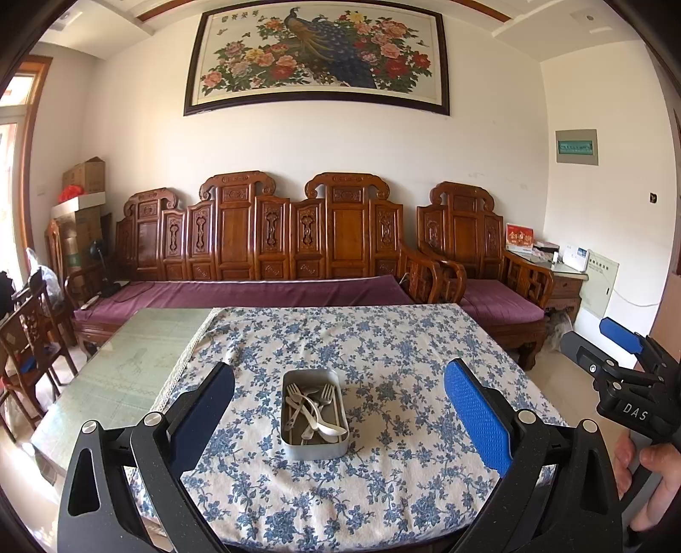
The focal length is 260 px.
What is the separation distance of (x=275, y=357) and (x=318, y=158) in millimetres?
1286

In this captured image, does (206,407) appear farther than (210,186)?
No

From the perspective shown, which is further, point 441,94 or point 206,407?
point 441,94

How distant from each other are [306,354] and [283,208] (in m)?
1.094

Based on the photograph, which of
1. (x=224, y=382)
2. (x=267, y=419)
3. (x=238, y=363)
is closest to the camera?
(x=224, y=382)

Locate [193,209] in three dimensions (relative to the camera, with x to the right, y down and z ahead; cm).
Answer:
(-97.4, -52.9, 148.5)

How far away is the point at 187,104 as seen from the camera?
4.023ft

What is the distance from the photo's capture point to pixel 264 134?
4.606ft

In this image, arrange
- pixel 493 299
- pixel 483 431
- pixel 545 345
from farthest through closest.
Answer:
pixel 545 345 → pixel 493 299 → pixel 483 431

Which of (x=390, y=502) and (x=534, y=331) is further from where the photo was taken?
(x=534, y=331)

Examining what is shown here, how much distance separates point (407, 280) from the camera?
4.819 ft

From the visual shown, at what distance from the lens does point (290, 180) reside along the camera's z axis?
153.0 centimetres

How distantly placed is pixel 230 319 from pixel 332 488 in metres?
0.690

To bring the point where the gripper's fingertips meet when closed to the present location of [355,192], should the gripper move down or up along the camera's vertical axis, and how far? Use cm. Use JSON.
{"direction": "up", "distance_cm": 63.6}

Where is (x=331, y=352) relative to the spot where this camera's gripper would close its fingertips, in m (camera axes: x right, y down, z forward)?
(-0.024, 0.144, 0.598)

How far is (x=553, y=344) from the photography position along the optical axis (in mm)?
1406

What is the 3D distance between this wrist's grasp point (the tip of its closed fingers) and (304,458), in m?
0.386

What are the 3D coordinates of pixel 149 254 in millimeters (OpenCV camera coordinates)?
(-1361, -250, 1497)

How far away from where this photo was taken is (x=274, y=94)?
1290 mm

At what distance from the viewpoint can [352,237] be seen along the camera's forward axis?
158.7cm

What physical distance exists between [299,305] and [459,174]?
1.385 metres

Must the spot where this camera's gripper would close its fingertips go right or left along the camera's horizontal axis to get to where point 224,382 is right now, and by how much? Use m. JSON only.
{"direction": "left", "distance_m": 0.051}

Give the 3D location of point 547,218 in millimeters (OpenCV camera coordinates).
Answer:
(1784, -615, 1662)

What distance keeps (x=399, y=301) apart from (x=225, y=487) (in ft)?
3.711

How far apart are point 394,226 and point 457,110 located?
1.013 metres

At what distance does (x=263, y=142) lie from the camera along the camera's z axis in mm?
1425

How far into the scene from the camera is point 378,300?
1.294 meters
